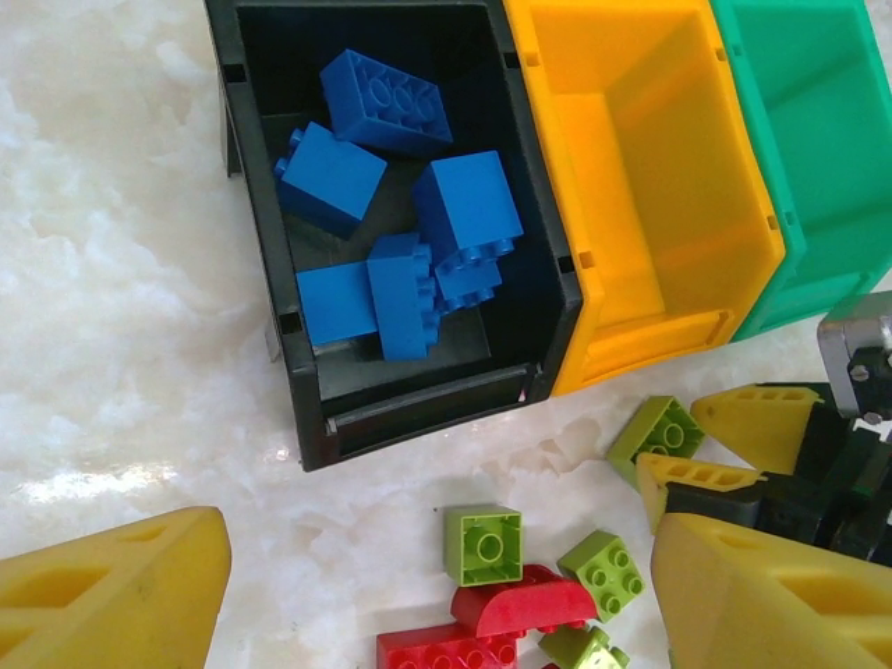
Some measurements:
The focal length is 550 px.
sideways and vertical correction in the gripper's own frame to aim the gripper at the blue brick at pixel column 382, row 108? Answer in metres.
Left by 0.026 m, up by 0.058 m
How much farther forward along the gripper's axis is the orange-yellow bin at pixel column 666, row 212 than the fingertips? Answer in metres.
~0.244 m
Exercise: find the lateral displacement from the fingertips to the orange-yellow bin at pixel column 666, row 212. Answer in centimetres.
Right by 12.9 cm
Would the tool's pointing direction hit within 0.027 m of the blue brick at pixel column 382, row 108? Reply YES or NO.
NO
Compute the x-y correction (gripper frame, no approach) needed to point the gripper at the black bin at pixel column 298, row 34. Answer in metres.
Left by 0.056 m, up by 0.086 m
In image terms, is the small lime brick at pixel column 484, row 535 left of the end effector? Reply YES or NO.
NO
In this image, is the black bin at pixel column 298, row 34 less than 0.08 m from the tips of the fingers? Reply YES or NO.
NO
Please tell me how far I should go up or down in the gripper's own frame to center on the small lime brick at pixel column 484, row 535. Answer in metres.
Down by 0.122 m
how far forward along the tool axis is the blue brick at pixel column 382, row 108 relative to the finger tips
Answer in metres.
~0.187 m
